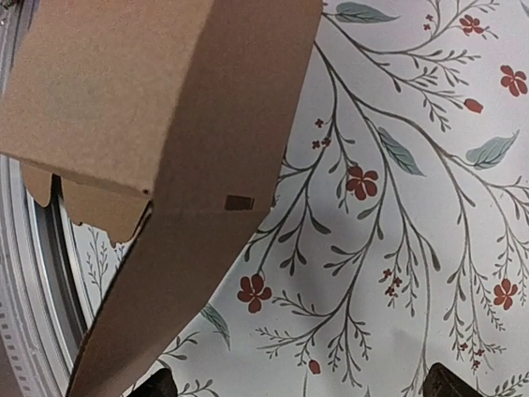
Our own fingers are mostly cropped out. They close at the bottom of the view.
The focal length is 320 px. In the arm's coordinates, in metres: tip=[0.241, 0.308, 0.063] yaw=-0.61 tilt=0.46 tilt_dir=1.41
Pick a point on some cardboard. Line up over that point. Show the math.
Cardboard: pixel (160, 102)
Spot straight below the gripper: (323, 331)
Gap right in the picture ≈ -0.014 m
Gap up in the picture ≈ 0.076 m
Picture right, in the arm's axes = (cos(yaw), sin(yaw)) = (cos(-0.61), sin(-0.61)) = (0.820, -0.573)
Picture up, in the arm's axes = (-sin(yaw), cos(yaw)) = (0.573, 0.820)
Move = gap right · picture right + gap up · picture up = -0.014 · (0.820, -0.573) + 0.076 · (0.573, 0.820) = (0.032, 0.070) m
Target = tip + move = (0.241, 0.308) + (0.032, 0.070) = (0.273, 0.378) m
Distance to move = √(0.032² + 0.070²) = 0.077 m
Already lined up (within 0.02 m)? 0.077 ≥ 0.02, so no
